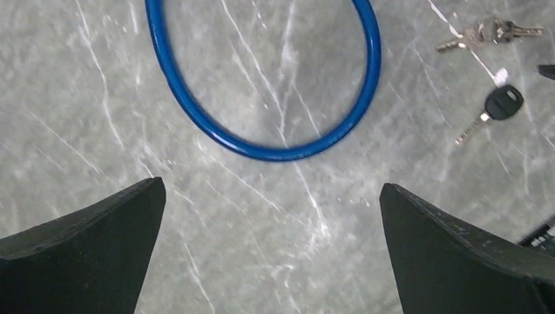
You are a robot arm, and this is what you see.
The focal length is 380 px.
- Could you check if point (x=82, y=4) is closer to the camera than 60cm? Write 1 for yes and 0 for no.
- 1
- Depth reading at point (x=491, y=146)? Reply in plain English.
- The camera is 32.1cm from point (x=491, y=146).
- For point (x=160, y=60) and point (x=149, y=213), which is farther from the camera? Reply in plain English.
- I think point (x=160, y=60).
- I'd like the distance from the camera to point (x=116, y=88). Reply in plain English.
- Roughly 33.5cm from the viewpoint.
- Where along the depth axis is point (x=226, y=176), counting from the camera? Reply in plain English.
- Estimated at 34.7cm.
